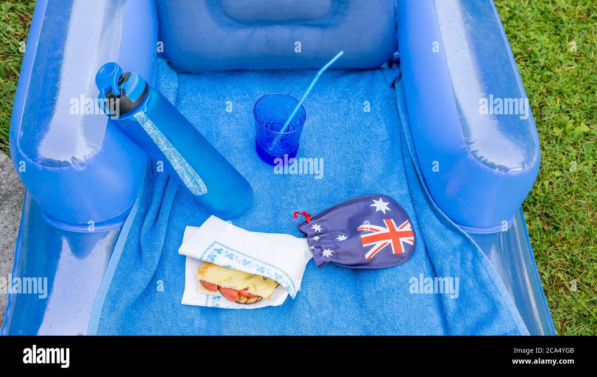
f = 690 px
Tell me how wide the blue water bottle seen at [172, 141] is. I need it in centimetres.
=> 6.8 centimetres
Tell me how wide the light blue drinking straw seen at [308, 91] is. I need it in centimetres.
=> 0.5 centimetres
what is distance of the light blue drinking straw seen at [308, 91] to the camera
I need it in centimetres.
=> 100.2 centimetres
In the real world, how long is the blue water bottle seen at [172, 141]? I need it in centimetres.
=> 27.0 centimetres
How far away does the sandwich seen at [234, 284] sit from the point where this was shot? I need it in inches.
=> 37.8 inches
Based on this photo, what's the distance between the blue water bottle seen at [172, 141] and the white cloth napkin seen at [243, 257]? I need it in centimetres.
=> 19.1 centimetres
